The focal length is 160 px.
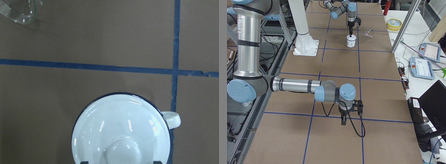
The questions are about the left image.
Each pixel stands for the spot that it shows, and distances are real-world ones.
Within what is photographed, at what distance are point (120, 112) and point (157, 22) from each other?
0.18 metres

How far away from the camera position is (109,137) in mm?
186

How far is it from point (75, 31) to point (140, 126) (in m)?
0.20

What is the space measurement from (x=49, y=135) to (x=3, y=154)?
0.09 m

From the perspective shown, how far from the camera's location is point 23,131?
0.916 ft

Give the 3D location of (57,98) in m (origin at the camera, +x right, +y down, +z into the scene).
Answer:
(-0.092, 0.028, 0.279)

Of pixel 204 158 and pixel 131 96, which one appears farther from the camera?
pixel 204 158

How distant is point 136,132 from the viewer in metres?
0.18

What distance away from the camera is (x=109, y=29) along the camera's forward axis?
278 millimetres

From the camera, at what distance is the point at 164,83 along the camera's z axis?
0.907 feet

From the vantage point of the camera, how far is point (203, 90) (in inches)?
10.86

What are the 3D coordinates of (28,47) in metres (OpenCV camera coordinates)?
(-0.143, -0.062, 0.279)

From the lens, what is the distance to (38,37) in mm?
279

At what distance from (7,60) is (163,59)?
0.27m

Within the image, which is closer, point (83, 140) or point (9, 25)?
point (83, 140)

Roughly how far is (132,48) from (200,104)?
0.15 m

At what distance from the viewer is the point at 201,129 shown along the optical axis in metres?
0.28

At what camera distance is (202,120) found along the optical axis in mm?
276

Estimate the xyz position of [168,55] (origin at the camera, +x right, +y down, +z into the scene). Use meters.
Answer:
(0.103, -0.047, 0.277)

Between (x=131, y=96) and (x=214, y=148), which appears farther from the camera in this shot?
(x=214, y=148)

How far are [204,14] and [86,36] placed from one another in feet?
0.69
